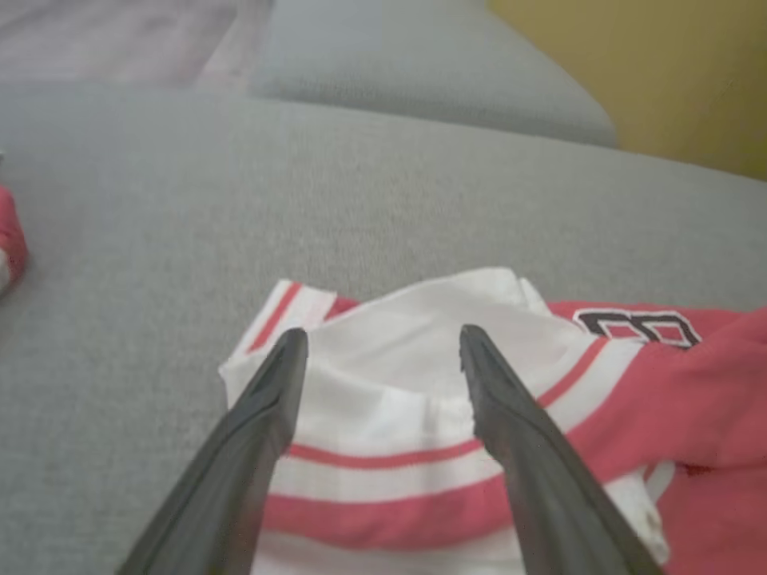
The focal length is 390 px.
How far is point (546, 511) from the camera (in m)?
0.061
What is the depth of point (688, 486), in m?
0.132
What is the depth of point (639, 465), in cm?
11.4
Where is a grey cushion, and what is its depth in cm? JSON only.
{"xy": [423, 58], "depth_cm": 54.5}
